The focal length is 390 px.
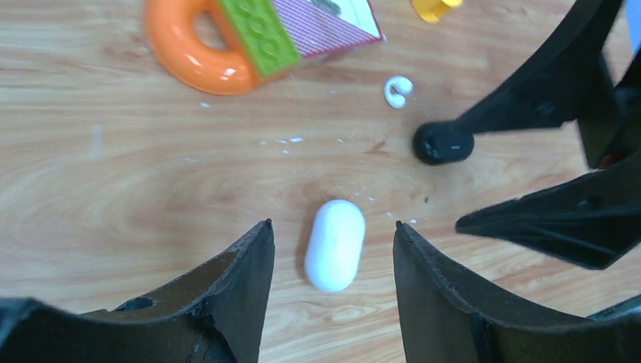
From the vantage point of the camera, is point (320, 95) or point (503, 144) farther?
point (503, 144)

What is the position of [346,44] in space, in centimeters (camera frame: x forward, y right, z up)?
(30.6, 2.1, 10.8)

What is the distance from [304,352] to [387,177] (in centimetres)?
15.3

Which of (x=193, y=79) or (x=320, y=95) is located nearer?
(x=193, y=79)

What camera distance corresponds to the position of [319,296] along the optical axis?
0.941ft

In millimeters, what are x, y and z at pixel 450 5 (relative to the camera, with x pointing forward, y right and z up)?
(353, 120, 162)

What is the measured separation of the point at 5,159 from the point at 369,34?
25.8cm

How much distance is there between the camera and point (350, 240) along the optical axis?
278 millimetres

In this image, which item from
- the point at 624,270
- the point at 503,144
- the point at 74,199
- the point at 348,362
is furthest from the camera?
the point at 624,270

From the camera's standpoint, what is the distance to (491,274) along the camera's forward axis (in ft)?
1.211

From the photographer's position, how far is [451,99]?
0.379 metres

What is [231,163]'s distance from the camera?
27.3 cm

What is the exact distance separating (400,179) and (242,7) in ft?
0.600

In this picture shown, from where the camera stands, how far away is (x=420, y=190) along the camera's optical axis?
34.5 centimetres

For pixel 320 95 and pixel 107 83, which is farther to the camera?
pixel 320 95

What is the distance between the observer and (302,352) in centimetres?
27.5

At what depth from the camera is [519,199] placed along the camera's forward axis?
19.3 cm

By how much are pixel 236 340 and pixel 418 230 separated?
27.1 centimetres

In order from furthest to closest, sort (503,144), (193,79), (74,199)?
(503,144), (193,79), (74,199)

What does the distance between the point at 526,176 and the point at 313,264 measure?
10.98 inches

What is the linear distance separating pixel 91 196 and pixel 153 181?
35mm

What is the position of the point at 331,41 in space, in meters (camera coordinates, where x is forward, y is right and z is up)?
(0.300, 0.009, 0.108)

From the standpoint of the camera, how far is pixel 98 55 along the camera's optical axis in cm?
24.6
